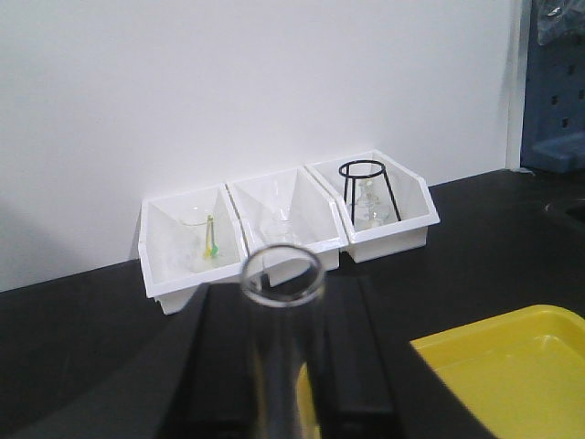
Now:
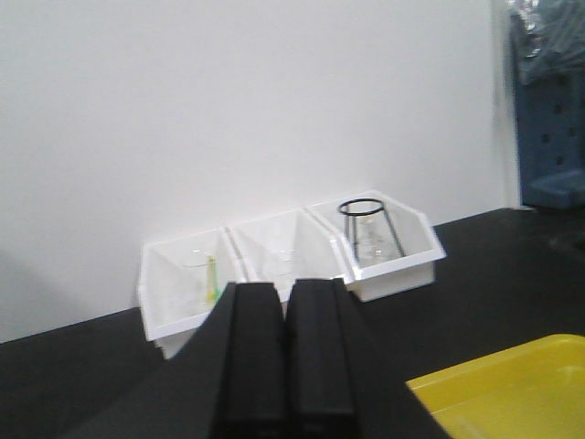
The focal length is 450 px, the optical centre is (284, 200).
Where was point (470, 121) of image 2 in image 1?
[477, 80]
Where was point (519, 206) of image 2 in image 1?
[518, 168]
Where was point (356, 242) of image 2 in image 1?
[354, 203]
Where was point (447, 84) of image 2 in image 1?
[457, 41]
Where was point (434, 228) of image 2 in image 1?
[431, 189]
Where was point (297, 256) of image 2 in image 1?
[295, 216]
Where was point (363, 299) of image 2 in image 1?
[356, 260]
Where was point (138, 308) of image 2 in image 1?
[138, 261]
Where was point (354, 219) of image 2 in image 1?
[353, 181]
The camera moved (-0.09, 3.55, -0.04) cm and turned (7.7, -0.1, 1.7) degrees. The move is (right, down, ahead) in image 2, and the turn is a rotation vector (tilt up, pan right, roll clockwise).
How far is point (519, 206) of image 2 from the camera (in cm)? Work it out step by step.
Match in image 1: (518, 168)
Lens distortion: small
With the camera's turn undone = (518, 168) rotated by (-7.7, 0.1, -1.7) degrees = (518, 222)
Disparity in y = 222 - 206 = 16 px
Pixels from centre = 222 - 200 = 22 px
Depth = (focal length * move down - pixels from centre * move ahead) / disparity = (450 * 3.55 - 22 * (-0.04)) / 16 = (1597.5 - (-0.88)) / 16 = 1598.38 / 16 = 99.9 cm
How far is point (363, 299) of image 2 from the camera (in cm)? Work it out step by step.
Match in image 1: (356, 260)
Lens distortion: small
With the camera's turn undone = (356, 260) rotated by (-7.7, 0.1, -1.7) degrees = (361, 321)
Disparity in y = 321 - 299 = 22 px
Pixels from centre = 321 - 200 = 121 px
Depth = (focal length * move down - pixels from centre * move ahead) / disparity = (450 * 3.55 - 121 * (-0.04)) / 22 = (1597.5 - (-4.84)) / 22 = 1602.34 / 22 = 72.8 cm
